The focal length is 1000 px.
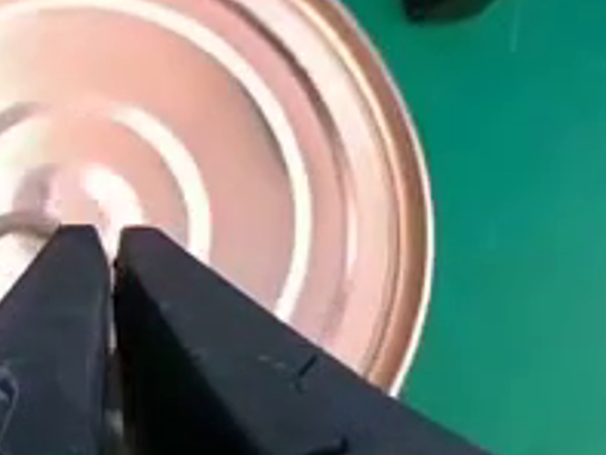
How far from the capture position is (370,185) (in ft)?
0.455

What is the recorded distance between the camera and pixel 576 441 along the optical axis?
18.7cm

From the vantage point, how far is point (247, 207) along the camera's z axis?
13.6 centimetres

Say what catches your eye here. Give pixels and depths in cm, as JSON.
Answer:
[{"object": "gold-lidded round flat metal tin", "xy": [84, 161], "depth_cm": 13.0}]

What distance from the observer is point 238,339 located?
8.0 cm

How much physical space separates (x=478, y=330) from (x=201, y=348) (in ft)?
0.371

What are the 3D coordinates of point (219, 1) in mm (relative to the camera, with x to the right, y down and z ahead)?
(-11, -30, 135)

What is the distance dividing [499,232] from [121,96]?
8.4 centimetres

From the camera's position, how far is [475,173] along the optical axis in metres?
0.192

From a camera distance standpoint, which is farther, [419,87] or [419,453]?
[419,87]

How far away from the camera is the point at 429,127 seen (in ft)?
0.629

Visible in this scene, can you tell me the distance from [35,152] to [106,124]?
0.033ft

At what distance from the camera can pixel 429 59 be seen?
0.195m

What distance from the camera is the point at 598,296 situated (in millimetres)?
194

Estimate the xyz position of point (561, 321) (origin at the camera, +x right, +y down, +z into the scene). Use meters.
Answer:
(0.042, 0.015, 0.191)

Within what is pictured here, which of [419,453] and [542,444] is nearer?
[419,453]
